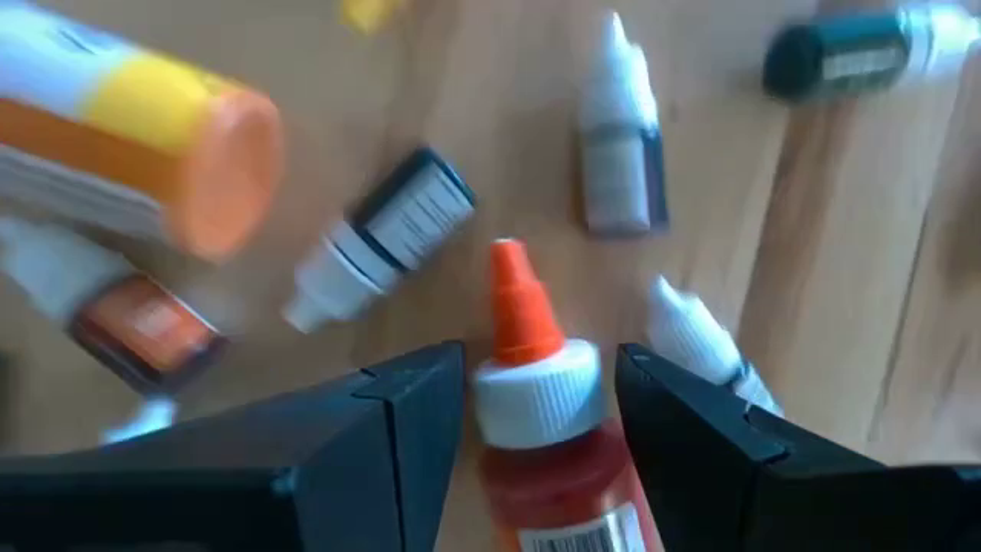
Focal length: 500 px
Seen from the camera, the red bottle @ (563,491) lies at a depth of 9 centimetres.
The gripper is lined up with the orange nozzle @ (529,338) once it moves 0 centimetres left and 1 centimetre up.
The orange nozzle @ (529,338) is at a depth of 10 centimetres.
